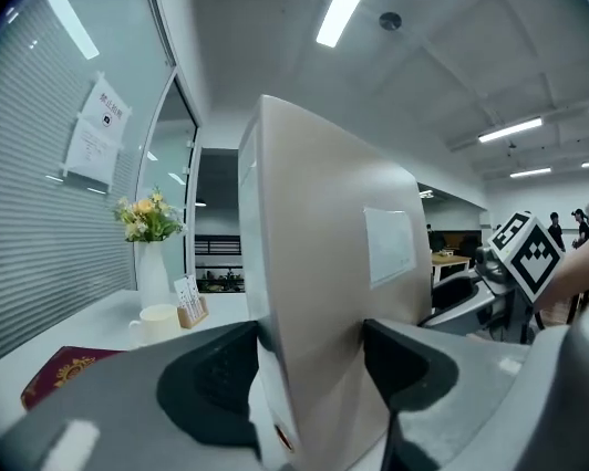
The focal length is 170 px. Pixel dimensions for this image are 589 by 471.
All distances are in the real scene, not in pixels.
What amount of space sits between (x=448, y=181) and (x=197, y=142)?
192.01 inches

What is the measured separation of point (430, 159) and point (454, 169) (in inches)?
43.74

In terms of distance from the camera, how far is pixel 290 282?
0.07 meters

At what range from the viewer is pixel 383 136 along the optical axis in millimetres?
2450

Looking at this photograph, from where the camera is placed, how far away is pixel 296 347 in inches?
2.65

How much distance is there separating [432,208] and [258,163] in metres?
6.82

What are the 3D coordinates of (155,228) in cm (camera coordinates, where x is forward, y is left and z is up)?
(37.5, 36.4, 2.1)

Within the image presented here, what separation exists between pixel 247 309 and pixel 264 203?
552mm

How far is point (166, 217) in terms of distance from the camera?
15.33 inches

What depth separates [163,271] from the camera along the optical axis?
1.355ft

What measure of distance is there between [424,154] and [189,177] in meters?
4.11

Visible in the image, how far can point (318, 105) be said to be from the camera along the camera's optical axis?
220.1 cm

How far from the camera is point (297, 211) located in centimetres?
7.8

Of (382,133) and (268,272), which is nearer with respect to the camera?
(268,272)

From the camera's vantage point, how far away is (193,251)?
1775mm

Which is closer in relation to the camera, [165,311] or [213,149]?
[165,311]

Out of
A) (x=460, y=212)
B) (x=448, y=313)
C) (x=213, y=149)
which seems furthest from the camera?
(x=460, y=212)

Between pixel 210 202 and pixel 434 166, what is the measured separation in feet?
21.23

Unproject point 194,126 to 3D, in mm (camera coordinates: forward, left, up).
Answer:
(1649, 1200, 1289)

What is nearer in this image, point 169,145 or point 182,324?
point 182,324

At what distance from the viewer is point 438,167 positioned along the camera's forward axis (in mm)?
2810

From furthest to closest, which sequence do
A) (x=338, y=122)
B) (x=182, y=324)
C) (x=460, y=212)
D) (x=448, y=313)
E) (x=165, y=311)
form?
1. (x=460, y=212)
2. (x=338, y=122)
3. (x=182, y=324)
4. (x=165, y=311)
5. (x=448, y=313)

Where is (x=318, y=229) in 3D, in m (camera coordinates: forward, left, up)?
(0.084, -0.012, 0.003)
